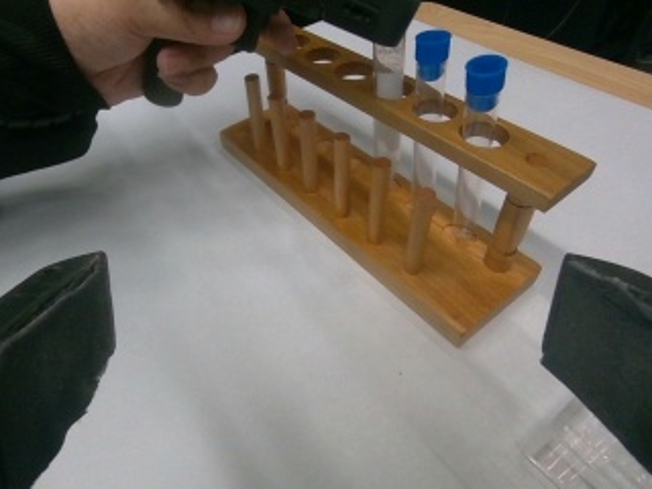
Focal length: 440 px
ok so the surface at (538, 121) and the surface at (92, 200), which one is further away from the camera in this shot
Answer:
surface at (538, 121)
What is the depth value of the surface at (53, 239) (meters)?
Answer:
0.294
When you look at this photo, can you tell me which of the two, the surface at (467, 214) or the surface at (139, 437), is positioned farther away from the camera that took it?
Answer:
surface at (467, 214)
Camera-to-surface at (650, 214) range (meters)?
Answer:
0.302
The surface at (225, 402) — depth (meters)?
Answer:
0.217
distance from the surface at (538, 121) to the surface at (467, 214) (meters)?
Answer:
0.172
